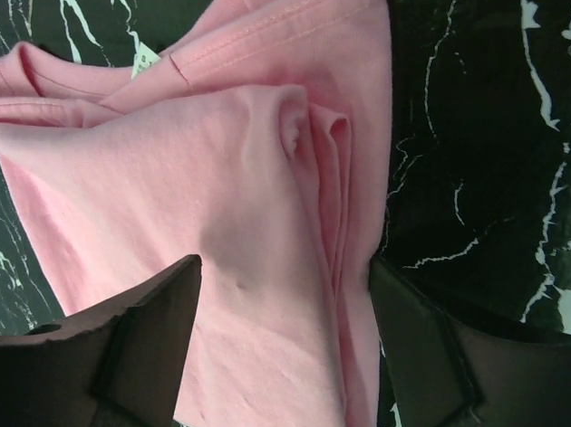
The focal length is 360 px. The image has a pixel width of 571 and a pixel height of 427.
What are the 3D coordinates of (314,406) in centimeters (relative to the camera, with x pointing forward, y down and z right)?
(14.9, 8.2, 1.2)

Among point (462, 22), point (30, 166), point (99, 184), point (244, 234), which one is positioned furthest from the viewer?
point (30, 166)

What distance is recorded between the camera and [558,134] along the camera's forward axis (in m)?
0.107

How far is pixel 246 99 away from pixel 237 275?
0.069 meters

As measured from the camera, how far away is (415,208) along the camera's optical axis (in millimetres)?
135

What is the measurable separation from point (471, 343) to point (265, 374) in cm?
11.2

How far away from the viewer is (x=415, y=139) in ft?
0.415

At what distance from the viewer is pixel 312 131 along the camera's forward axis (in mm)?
122

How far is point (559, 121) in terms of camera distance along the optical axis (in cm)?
10.6

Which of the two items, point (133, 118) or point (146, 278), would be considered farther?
point (146, 278)

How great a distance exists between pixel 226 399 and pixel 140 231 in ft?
0.311

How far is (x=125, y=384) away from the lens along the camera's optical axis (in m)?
0.080

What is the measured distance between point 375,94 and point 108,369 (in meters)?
0.107

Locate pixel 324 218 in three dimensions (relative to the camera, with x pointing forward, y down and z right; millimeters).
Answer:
(130, 2, 14)

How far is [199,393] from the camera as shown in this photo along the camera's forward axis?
0.189 meters

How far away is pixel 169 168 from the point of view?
141mm

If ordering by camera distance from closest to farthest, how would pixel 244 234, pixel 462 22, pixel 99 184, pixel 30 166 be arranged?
pixel 462 22 < pixel 244 234 < pixel 99 184 < pixel 30 166

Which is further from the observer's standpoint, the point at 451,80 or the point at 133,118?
the point at 133,118

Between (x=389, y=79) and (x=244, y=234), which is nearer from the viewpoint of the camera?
(x=389, y=79)

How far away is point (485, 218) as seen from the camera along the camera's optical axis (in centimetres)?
12.5

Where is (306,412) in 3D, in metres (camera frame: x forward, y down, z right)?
(0.153, 0.087, 0.009)

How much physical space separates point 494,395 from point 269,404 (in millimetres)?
124

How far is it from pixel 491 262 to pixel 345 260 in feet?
0.176
